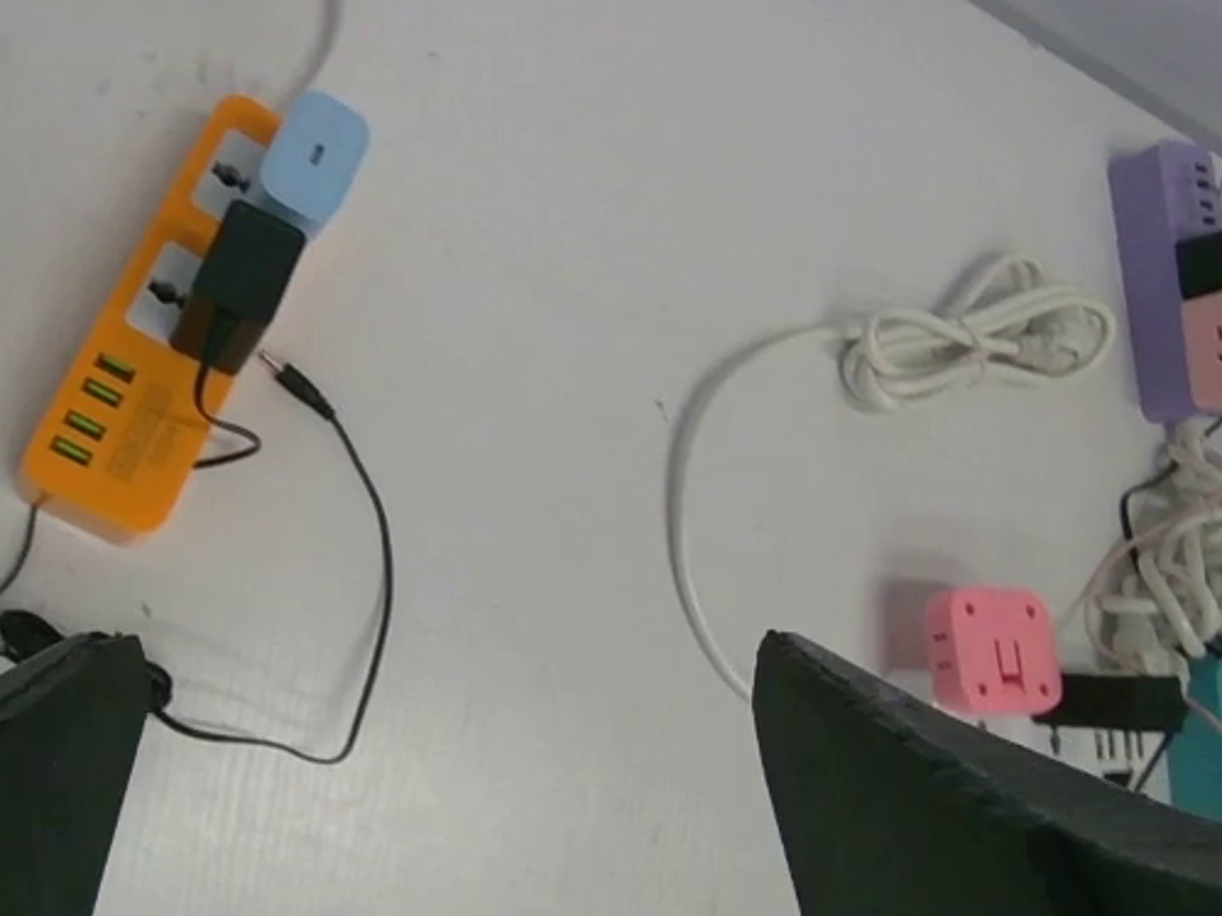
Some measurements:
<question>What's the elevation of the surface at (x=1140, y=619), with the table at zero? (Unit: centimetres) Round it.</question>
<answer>2</answer>
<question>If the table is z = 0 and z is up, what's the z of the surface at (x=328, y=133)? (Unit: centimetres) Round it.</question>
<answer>8</answer>
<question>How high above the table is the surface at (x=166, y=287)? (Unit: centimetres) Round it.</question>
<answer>4</answer>
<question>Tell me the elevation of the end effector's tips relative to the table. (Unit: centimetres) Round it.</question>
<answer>25</answer>
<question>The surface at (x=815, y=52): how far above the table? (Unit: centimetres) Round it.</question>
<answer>0</answer>
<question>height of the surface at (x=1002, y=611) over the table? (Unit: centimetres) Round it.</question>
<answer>4</answer>
